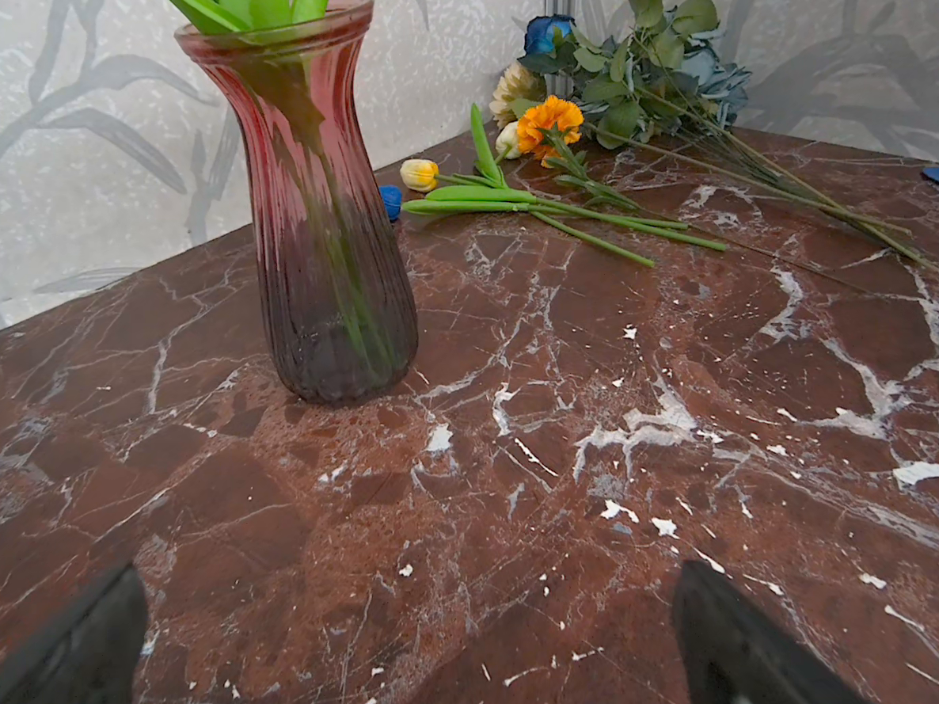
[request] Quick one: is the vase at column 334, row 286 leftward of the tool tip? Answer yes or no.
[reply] yes
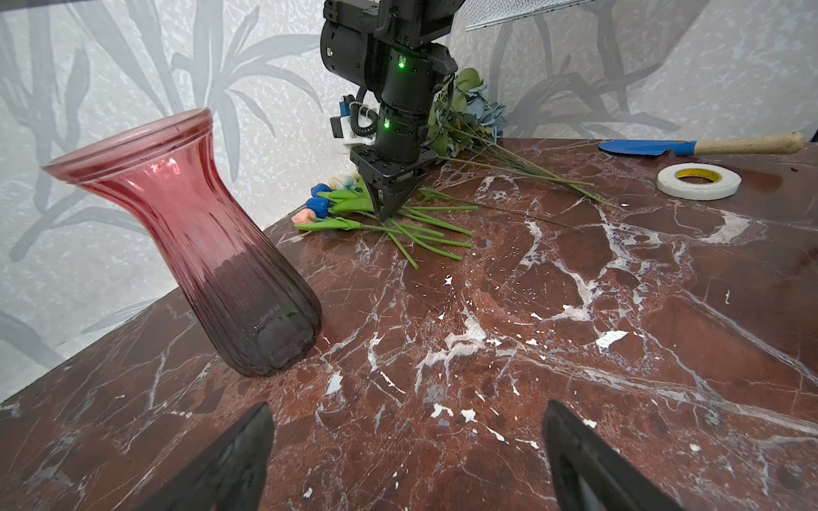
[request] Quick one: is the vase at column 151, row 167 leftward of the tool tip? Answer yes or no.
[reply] yes
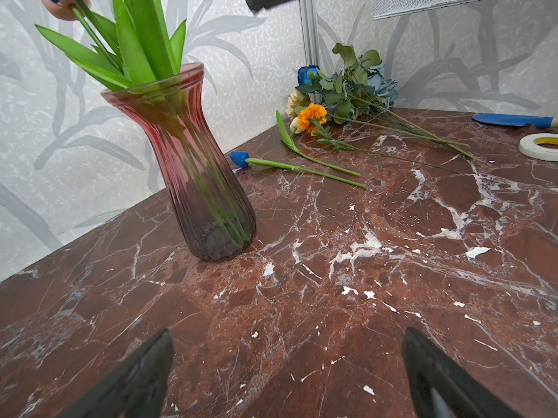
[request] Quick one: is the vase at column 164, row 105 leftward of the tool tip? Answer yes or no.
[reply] yes
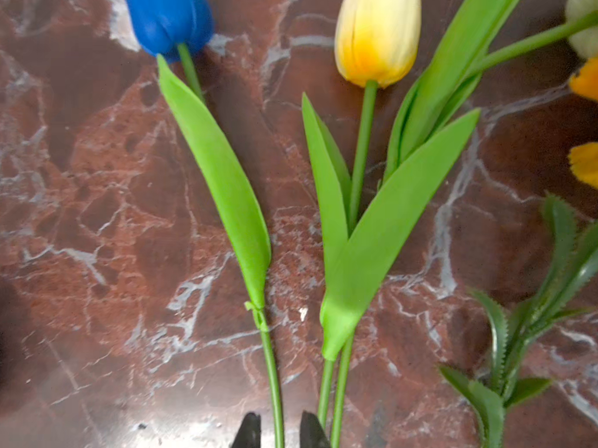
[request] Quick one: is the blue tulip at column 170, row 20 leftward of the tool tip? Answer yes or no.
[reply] yes
